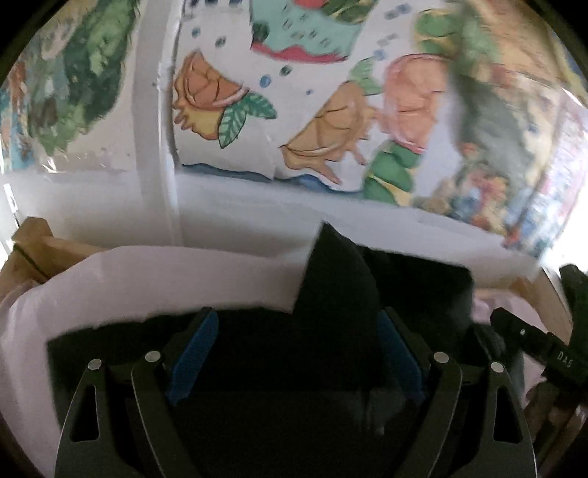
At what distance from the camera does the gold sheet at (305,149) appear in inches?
Not in the image.
